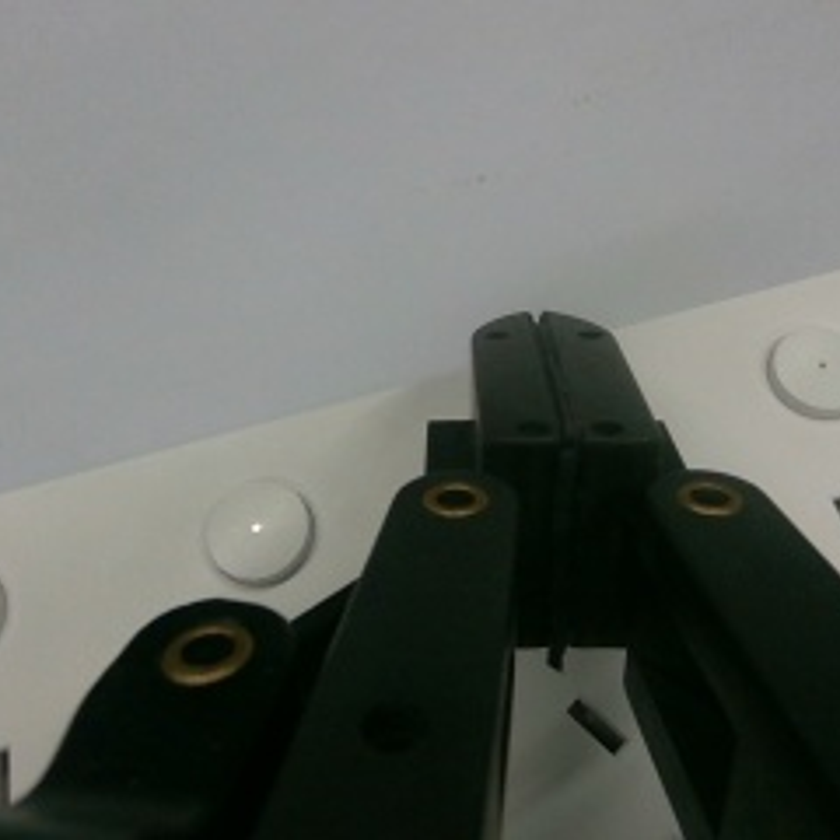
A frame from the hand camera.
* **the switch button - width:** 0.6 inches
